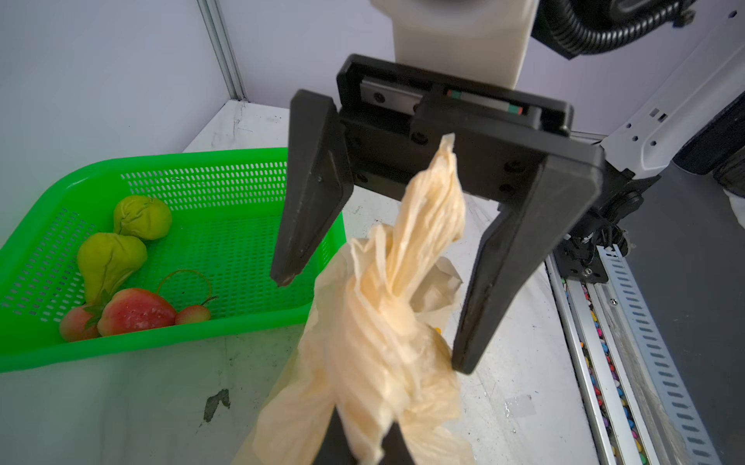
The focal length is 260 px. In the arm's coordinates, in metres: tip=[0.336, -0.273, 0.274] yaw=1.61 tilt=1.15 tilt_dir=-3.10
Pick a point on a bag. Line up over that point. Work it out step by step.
Bag: at (368, 364)
Going straight down, the gripper lands at: (361, 432)
Offset right in the picture ≈ 0.001 m
Offset up in the picture ≈ -0.002 m
Picture right, in the arm's axes = (cos(yaw), sin(yaw)) = (cos(1.61), sin(1.61)) = (-0.039, 0.999)
Picture up, in the arm's axes = (-sin(yaw), cos(yaw)) = (-0.999, -0.039)
Move = offset right · picture right + offset up · picture up = 0.001 · (-0.039, 0.999) + (-0.002) · (-0.999, -0.039) = (0.002, 0.001) m
Goal = tip + move = (0.336, -0.273) + (0.002, 0.001) = (0.338, -0.272) m
Length of the move = √(0.002² + 0.001²) = 0.002 m
Lined up already (within 0.02 m)? 0.002 < 0.02, so yes
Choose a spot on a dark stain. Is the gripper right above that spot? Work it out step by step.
Dark stain: at (221, 398)
Going straight down, the gripper lands at: (361, 432)
Offset right in the picture ≈ -0.163 m
Offset up in the picture ≈ 0.031 m
Picture right, in the arm's axes = (cos(yaw), sin(yaw)) = (cos(1.61), sin(1.61)) = (-0.039, 0.999)
Picture up, in the arm's axes = (-sin(yaw), cos(yaw)) = (-0.999, -0.039)
Move = offset right · picture right + offset up · picture up = -0.163 · (-0.039, 0.999) + 0.031 · (-0.999, -0.039) = (-0.025, -0.164) m
Goal = tip + move = (0.336, -0.273) + (-0.025, -0.164) = (0.311, -0.437) m
Length of the move = √((-0.025)² + (-0.164)²) = 0.166 m
Lined up (within 0.02 m)? 0.166 ≥ 0.02, so no
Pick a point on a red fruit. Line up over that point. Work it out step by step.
Red fruit: at (138, 310)
Going straight down, the gripper lands at: (361, 432)
Offset right in the picture ≈ -0.263 m
Offset up in the picture ≈ 0.106 m
Picture right, in the arm's axes = (cos(yaw), sin(yaw)) = (cos(1.61), sin(1.61)) = (-0.039, 0.999)
Picture up, in the arm's axes = (-sin(yaw), cos(yaw)) = (-0.999, -0.039)
Move = offset right · picture right + offset up · picture up = -0.263 · (-0.039, 0.999) + 0.106 · (-0.999, -0.039) = (-0.096, -0.267) m
Goal = tip + move = (0.336, -0.273) + (-0.096, -0.267) = (0.240, -0.540) m
Length of the move = √((-0.096)² + (-0.267)²) = 0.284 m
Lined up already (within 0.02 m)? 0.284 ≥ 0.02, so no
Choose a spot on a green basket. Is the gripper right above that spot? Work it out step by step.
Green basket: at (221, 191)
Going straight down, the gripper lands at: (361, 432)
Offset right in the picture ≈ -0.231 m
Offset up in the picture ≈ 0.297 m
Picture right, in the arm's axes = (cos(yaw), sin(yaw)) = (cos(1.61), sin(1.61)) = (-0.039, 0.999)
Picture up, in the arm's axes = (-sin(yaw), cos(yaw)) = (-0.999, -0.039)
Move = offset right · picture right + offset up · picture up = -0.231 · (-0.039, 0.999) + 0.297 · (-0.999, -0.039) = (-0.288, -0.242) m
Goal = tip + move = (0.336, -0.273) + (-0.288, -0.242) = (0.048, -0.515) m
Length of the move = √((-0.288)² + (-0.242)²) = 0.376 m
Lined up (within 0.02 m)? 0.376 ≥ 0.02, so no
